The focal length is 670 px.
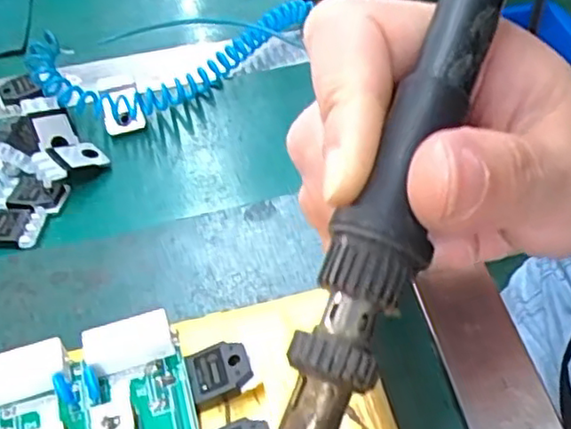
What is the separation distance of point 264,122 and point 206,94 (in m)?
0.030

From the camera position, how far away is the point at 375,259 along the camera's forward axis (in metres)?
0.133

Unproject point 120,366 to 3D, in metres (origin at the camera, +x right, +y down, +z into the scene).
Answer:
(-0.044, 0.041, 0.182)

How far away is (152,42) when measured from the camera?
30.5 cm

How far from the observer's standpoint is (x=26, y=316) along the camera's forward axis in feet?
0.741

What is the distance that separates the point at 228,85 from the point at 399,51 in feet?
0.483

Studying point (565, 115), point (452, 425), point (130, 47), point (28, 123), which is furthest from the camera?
point (130, 47)

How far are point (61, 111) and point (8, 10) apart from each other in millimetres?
113

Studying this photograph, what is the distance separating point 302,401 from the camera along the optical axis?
13.3cm

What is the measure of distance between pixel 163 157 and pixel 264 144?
0.041m

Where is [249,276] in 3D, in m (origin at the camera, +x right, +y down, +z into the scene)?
(-0.012, 0.021, 0.229)

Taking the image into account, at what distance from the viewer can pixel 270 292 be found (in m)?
0.224

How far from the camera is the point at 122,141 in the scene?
0.927 ft

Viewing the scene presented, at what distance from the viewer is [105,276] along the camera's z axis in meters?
0.234

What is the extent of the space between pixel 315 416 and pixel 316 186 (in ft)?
0.188

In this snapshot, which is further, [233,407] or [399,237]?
[233,407]

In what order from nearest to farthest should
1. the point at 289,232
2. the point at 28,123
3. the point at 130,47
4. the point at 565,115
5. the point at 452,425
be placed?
the point at 565,115 < the point at 452,425 < the point at 289,232 < the point at 28,123 < the point at 130,47

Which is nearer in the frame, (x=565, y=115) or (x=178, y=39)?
(x=565, y=115)

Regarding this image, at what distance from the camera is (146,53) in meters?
0.309

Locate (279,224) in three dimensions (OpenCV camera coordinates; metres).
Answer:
(-0.002, 0.004, 0.243)

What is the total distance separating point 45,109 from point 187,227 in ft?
0.273

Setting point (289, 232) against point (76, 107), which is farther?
point (76, 107)

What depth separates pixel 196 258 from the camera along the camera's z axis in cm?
23.5
